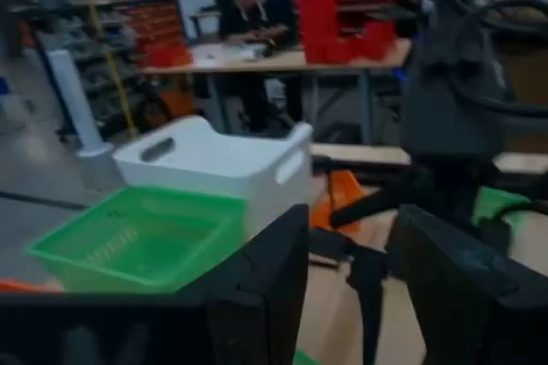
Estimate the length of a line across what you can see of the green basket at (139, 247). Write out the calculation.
Actual size: about 16.7 cm
Edges: (40, 240), (241, 240)
Size in pixels = 241 - 40 = 201 px
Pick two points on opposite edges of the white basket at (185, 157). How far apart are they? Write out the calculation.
Actual size: about 20.0 cm
Edges: (120, 170), (309, 182)
Size in pixels = sqrt((309 - 120)^2 + (182 - 170)^2) = 189 px
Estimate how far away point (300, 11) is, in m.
2.292
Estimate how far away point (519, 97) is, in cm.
231.0
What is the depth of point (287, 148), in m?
0.367
